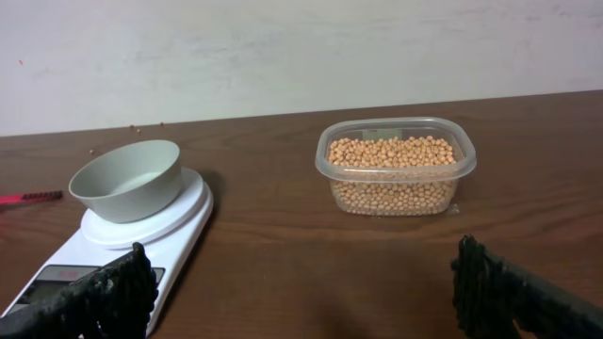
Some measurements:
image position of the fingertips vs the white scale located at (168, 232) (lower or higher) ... lower
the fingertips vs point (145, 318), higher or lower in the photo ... higher
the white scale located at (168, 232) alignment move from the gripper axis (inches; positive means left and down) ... (+5.5, +4.9)
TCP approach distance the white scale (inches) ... 7.6
